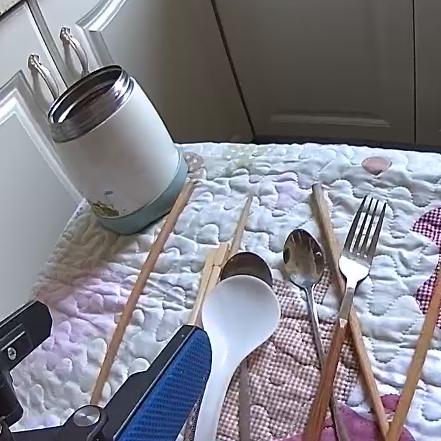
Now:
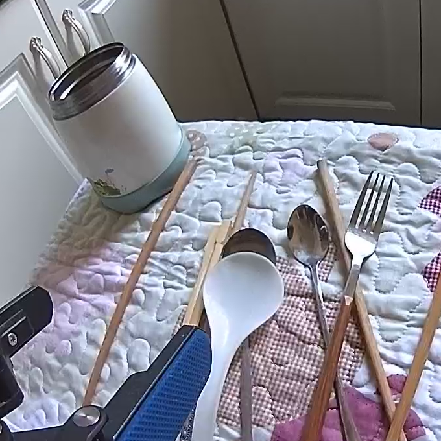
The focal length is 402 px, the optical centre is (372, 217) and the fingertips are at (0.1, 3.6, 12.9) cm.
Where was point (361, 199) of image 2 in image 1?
[355, 223]
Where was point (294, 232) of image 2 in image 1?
[289, 255]
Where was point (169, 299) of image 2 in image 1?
[168, 320]
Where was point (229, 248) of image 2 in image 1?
[226, 271]
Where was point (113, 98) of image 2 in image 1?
[112, 121]
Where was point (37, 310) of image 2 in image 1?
[36, 325]
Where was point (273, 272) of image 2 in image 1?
[270, 294]
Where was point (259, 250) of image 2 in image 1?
[255, 273]
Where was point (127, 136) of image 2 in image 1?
[125, 158]
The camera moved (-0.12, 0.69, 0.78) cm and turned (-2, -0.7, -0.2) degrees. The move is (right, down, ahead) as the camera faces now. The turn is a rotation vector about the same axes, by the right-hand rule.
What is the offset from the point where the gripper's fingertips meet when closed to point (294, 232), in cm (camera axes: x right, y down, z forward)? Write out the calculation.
Same point in image 1: (289, 255)
Lens distortion: small
Without the rotation = (289, 255) rotated by (2, 0.7, 0.2) degrees = (294, 241)
Shift in y = 241 - 232 = 9 px, too small to triangulate
Depth ~ 28.1 cm
Right of the camera ~ -5.6 cm
Down from the camera ~ 1.1 cm
From the fingertips = (right, down, depth) - fingertips = (-5.6, 1.1, 28.1) - (0.1, 3.6, 12.9) = (-5.7, -2.5, 15.2) cm
Would closing now pinch that exact spot? no
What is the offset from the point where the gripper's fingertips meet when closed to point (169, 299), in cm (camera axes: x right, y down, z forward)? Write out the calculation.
Same point in image 1: (168, 320)
Lens distortion: too large to triangulate
Depth ~ 26.0 cm
Right of the camera ~ -14.7 cm
Down from the camera ~ 6.0 cm
From the fingertips = (right, down, depth) - fingertips = (-14.7, 6.0, 26.0) - (0.1, 3.6, 12.9) = (-14.8, 2.4, 13.1) cm
Would closing now pinch that exact spot? no
